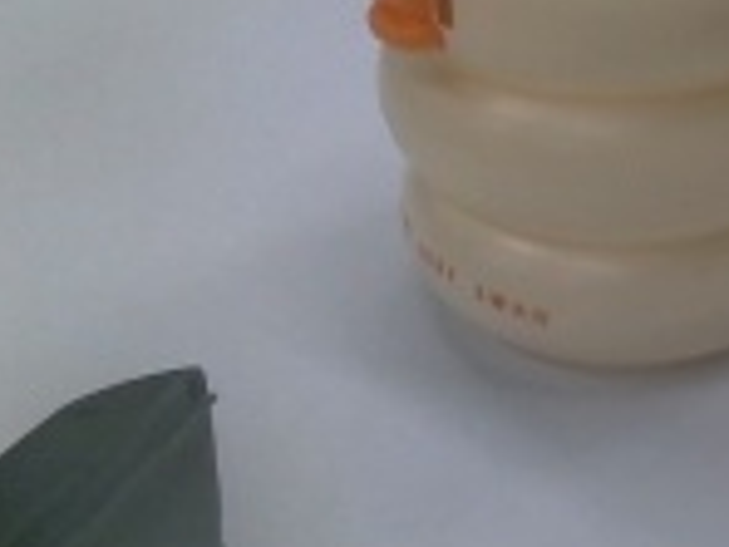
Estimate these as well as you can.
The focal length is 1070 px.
Which of the point at (27, 51) and the point at (406, 490) is the camera farther from? Return JSON.
=> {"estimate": "point at (27, 51)"}
what is distance of the point at (366, 96) to the camera
Measure in centimetres. No need to be exact. Return JSON.
=> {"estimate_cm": 33}
how far away is the point at (327, 485) from the camera in this shot
Measure in centimetres. No need to be exact. Return JSON.
=> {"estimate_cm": 21}
how much deeper in the frame is the point at (46, 248) than the point at (667, 130)
Measure in centimetres. No need to be exact. Return JSON.
=> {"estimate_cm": 11}
How much distance lies between the point at (667, 130) and the point at (450, 485), point to point in centimetres? No need to be exact. Return JSON.
=> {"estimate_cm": 8}
Let me know whether the point at (450, 485) is farther from the camera than 51 centimeters. Return JSON.
=> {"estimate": false}
From the point at (327, 485), how far is the point at (46, 248) in centimetres? No need to be exact. Return JSON.
=> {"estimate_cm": 12}
